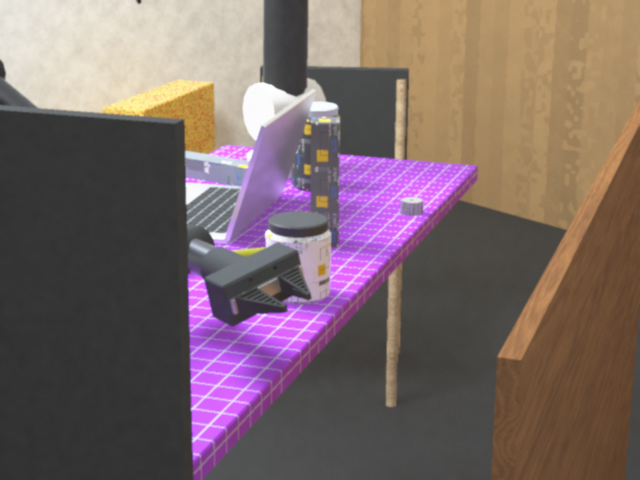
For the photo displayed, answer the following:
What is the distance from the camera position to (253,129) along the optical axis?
2339mm

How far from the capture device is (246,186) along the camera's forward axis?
1894 mm

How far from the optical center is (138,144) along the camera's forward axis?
1118 millimetres

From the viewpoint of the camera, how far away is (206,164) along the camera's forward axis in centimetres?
229.7

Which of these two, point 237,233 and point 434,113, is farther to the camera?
point 434,113

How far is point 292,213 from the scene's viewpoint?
5.603 ft

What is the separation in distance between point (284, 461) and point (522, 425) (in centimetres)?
208.0

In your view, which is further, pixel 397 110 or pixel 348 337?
pixel 348 337

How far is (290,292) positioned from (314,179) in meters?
0.47

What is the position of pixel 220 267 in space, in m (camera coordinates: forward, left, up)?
(1.496, 0.116, -0.032)

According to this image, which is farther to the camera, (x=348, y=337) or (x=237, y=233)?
(x=348, y=337)

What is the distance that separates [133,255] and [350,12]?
4708 mm

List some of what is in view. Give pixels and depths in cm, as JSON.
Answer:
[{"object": "gear", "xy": [411, 206], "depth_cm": 208.7}]

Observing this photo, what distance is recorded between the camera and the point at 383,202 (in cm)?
217.3

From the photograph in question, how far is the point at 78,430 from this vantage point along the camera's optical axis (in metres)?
1.22

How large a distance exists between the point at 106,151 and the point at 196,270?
0.43m

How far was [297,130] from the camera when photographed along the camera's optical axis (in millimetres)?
2113

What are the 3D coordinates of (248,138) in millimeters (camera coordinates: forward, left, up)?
(5519, 308, 438)
